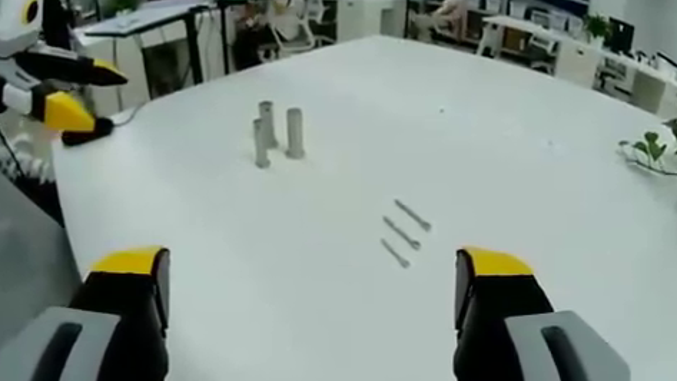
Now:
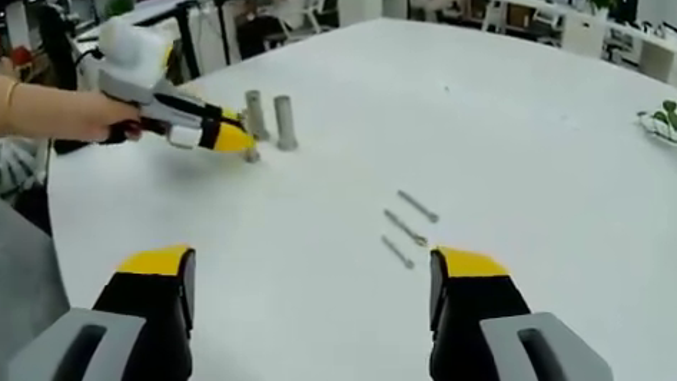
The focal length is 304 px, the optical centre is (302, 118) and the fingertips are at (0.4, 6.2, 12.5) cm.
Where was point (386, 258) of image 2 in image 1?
[385, 260]
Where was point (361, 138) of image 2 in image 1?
[362, 151]
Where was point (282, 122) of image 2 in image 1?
[292, 132]
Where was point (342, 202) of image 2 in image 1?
[345, 208]
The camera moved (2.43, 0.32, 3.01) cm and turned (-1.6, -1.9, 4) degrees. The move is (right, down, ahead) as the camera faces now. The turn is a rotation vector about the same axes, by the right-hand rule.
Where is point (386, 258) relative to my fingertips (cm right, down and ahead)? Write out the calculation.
In image 1: (385, 260)
Lens distortion: too large to triangulate
Depth ≈ 21.2 cm
Right of the camera ≈ 6.6 cm
Down from the camera ≈ 10.9 cm
Offset = (right, down, depth) − fingertips = (6.6, 10.9, 21.2) − (0.4, 6.2, 12.5) = (6.2, 4.7, 8.7) cm
Would the fingertips close on that exact spot? no
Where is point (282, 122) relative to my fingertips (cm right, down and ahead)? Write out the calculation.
In image 1: (292, 132)
Lens distortion: small
With the camera's turn undone = (292, 132) rotated by (1.6, 1.9, -4) degrees = (303, 124)
Disparity in x = 303 − 282 = 21 px
Pixels from centre = 303 − 302 = 1 px
Depth = (focal length × move right − pixels from centre × move ahead) / disparity = (304 × 2.43 − 1 × 3.01) / 21 = (738.72 − 3.01) / 21 = 735.71 / 21 = 35.0 cm
Right of the camera = (x − centre x) × depth / focal length = (282 − 302) × 35.0 / 304 = -2.3 cm
Down from the camera = (y − centre y) × depth / focal length = (122 − 118) × 35.0 / 304 = 0.5 cm
Offset = (right, down, depth) − fingertips = (-2.3, 0.5, 35.0) − (0.4, 6.2, 12.5) = (-2.7, -5.7, 22.5) cm
Would the fingertips close on that exact spot? no
